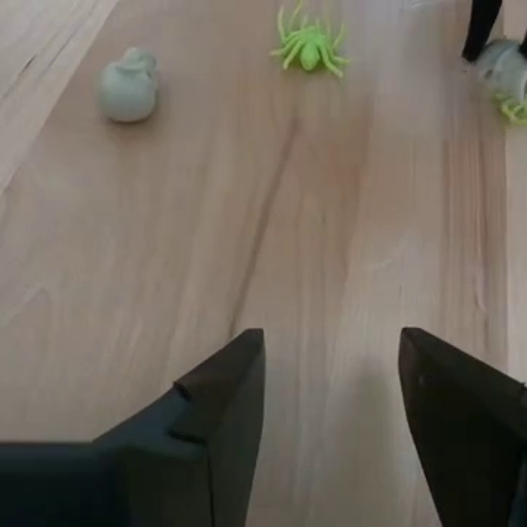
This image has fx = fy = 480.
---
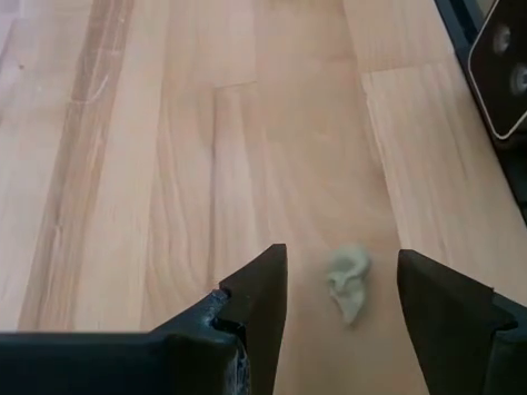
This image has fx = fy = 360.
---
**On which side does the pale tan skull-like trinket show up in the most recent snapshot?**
right

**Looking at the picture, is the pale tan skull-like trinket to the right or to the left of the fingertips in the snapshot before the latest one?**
left

